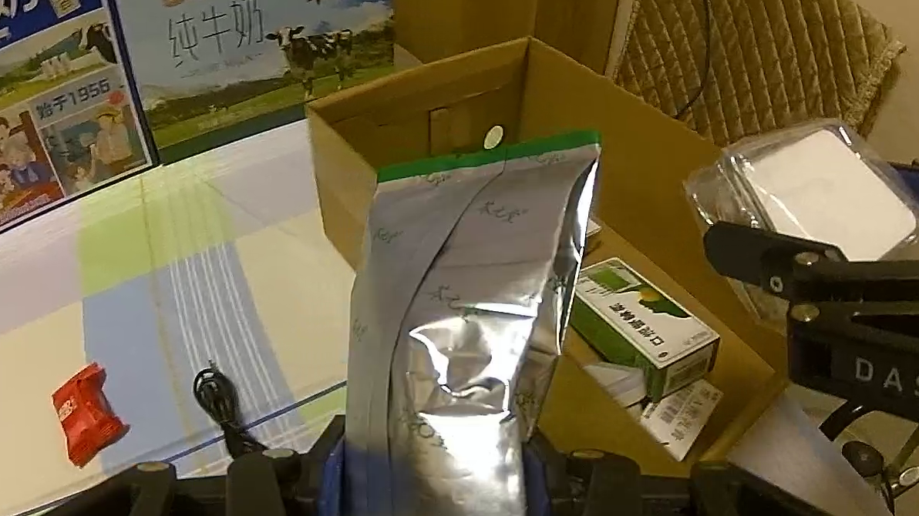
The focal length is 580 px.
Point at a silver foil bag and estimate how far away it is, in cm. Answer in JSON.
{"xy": [472, 246], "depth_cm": 13.2}
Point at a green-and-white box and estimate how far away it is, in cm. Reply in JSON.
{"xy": [631, 323], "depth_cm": 35.5}
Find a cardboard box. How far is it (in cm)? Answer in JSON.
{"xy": [245, 21], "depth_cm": 47.5}
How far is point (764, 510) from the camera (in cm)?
8.0
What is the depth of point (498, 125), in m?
0.506
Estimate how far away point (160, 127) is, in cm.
50.2
